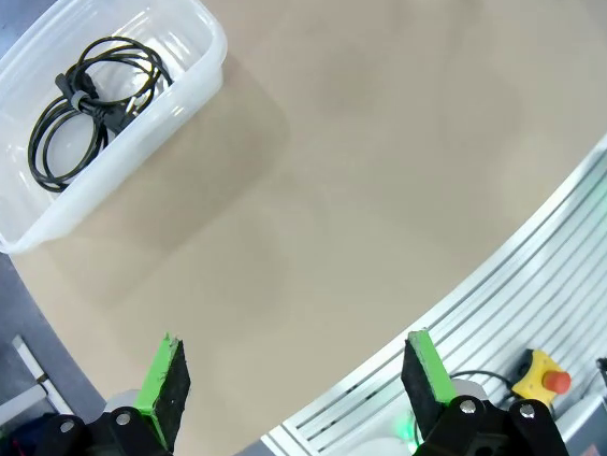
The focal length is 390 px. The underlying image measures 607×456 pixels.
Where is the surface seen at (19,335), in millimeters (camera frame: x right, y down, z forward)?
(-1177, 433, 1269)

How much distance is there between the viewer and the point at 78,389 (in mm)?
1269

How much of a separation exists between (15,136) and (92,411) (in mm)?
1285

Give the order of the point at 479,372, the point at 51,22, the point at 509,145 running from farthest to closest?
the point at 479,372 > the point at 509,145 > the point at 51,22

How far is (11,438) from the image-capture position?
109.3 cm

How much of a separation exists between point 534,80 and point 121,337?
645 mm

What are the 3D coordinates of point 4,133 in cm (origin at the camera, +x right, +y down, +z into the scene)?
(-39.7, -13.0, 40.1)

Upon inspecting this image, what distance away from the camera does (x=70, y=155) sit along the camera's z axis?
428 mm

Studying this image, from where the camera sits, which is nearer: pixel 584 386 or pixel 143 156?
pixel 143 156

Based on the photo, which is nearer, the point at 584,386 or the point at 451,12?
the point at 451,12

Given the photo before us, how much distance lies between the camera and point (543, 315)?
1.924 ft

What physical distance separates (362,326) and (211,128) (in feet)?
0.959

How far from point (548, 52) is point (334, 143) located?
1.185 feet

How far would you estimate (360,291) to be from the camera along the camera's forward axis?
17.32 inches

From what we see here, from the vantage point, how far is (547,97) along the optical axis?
0.449m

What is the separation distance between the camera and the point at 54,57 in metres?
0.385

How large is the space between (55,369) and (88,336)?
3.871ft

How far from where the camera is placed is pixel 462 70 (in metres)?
0.448

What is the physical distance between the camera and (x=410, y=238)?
1.450 ft

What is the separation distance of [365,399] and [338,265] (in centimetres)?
27.5

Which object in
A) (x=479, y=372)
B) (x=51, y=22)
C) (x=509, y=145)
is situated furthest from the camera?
(x=479, y=372)

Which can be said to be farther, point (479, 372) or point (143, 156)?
point (479, 372)

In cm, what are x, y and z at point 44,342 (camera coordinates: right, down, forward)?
(-103.6, 44.9, 127.0)
